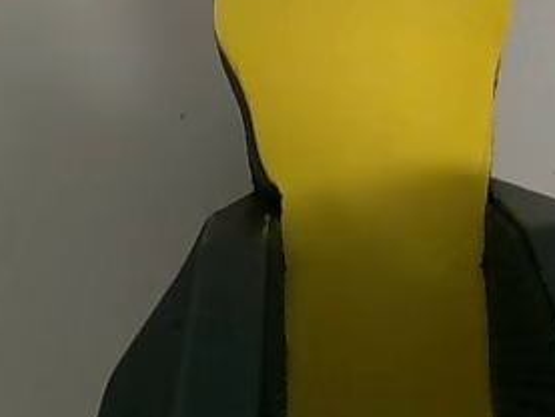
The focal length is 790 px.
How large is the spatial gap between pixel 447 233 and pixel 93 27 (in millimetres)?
54

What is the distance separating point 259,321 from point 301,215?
21mm

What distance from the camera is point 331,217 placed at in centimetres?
8.9

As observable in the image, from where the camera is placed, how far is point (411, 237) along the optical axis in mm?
89

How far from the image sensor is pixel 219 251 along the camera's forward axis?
3.10 inches

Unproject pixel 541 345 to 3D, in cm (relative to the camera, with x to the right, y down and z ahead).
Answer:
(2.4, 1.2, 7.3)

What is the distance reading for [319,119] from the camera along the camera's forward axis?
0.291ft

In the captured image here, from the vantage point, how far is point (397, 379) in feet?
0.297

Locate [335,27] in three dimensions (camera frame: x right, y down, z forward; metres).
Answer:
(0.007, -0.021, 0.089)

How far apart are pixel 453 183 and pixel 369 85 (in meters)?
0.015

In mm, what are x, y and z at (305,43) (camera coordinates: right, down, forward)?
(3, -19, 89)

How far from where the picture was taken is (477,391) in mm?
90

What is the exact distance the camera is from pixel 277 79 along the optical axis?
8.9 cm

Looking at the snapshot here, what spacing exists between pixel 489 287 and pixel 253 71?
0.036 meters

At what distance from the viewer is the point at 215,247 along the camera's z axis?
0.261 feet

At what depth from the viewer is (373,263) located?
0.293 ft

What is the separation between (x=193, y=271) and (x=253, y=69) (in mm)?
26

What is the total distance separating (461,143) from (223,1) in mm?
32

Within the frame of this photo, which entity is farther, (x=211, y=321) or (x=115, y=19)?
(x=115, y=19)
